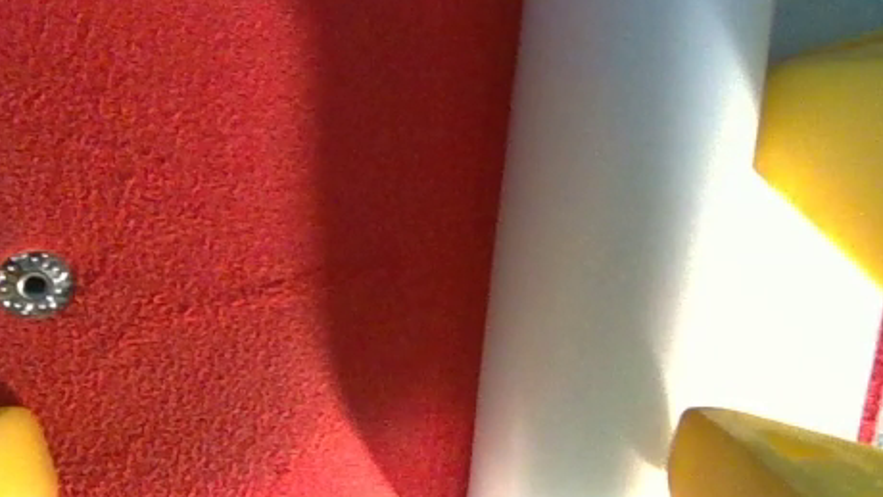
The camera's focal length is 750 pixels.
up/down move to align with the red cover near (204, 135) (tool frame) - 0.035 m up.
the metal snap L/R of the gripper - Left.
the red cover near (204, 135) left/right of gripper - Left.
